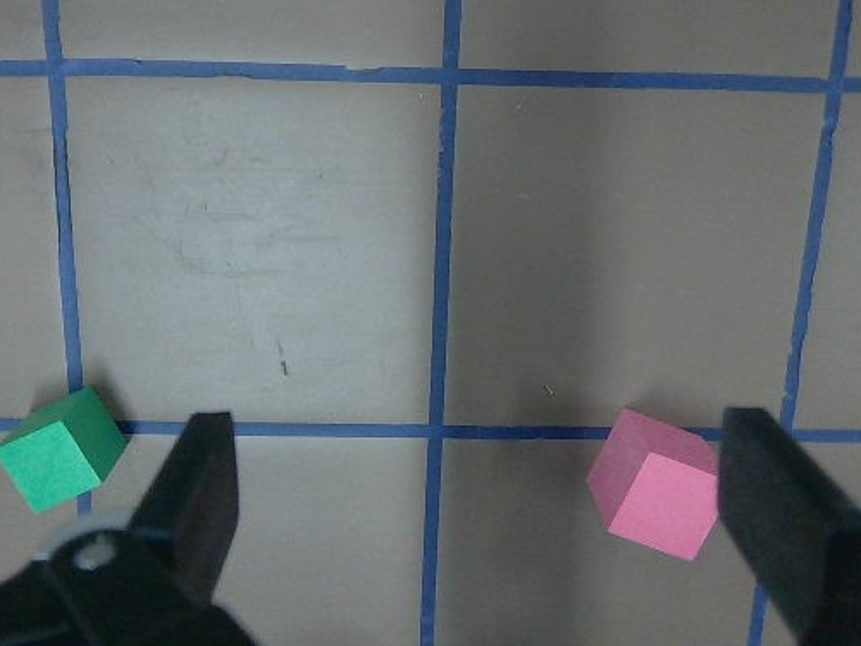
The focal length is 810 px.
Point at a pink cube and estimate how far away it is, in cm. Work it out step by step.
Position in the image: (655, 472)
Opposite edges: (635, 540), (678, 429)
Apparent size = √((678 - 635)² + (540 - 429)²) = 119 px
Actual size ≈ 7.8 cm
Depth = focal length · actual size / apparent size = 810 · 7.8 / 119 = 53.1 cm
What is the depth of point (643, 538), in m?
0.496
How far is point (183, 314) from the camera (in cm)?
52.4
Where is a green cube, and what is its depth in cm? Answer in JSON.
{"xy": [66, 447], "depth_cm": 49.0}
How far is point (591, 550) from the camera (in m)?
0.568
